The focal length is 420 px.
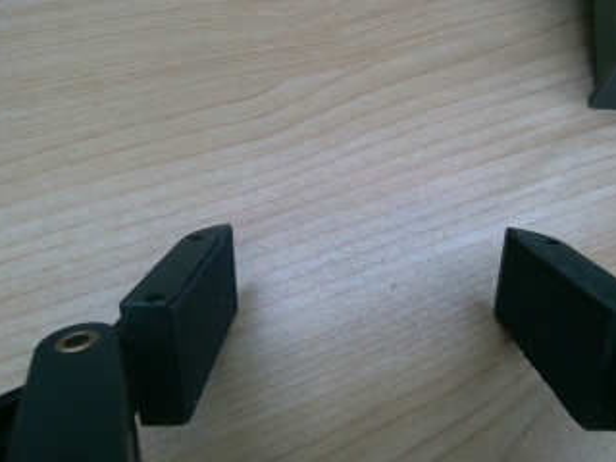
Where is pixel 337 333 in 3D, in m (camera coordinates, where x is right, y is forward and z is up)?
(0.008, 0.108, -0.027)

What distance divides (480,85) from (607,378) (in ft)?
0.374

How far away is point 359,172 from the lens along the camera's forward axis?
0.431 ft

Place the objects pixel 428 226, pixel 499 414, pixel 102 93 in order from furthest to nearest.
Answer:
pixel 102 93 → pixel 428 226 → pixel 499 414

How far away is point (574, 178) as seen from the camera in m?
0.127

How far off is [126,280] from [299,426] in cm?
6.1

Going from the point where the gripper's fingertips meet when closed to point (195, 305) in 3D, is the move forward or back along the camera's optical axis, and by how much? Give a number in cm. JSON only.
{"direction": "back", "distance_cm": 4.1}

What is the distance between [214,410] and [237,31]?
13.7 cm

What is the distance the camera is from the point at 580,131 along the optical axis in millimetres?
136

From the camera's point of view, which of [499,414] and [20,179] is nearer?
[499,414]

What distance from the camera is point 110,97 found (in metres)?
0.150

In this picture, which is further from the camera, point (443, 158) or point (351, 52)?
point (351, 52)

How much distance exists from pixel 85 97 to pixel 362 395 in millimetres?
136

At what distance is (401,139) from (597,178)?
2.47 inches

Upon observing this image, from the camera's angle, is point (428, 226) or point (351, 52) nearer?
point (428, 226)

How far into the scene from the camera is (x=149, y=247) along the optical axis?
12.1 cm

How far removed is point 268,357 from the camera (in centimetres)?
10.5

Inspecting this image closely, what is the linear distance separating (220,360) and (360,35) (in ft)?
0.426

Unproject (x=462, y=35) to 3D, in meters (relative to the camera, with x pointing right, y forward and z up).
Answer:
(0.061, 0.160, 0.077)

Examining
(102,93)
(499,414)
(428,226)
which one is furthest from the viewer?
(102,93)

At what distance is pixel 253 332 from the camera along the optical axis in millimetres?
109

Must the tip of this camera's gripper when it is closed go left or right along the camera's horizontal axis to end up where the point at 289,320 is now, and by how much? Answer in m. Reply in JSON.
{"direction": "left", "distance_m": 0.020}

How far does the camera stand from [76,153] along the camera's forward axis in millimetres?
138

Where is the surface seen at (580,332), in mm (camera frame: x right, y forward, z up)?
(45, 67, -17)

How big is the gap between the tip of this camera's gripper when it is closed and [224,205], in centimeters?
4.5

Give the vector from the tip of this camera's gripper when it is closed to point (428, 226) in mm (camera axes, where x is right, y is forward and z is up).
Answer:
(20, 8, 9)

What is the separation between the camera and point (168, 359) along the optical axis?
2.59 inches
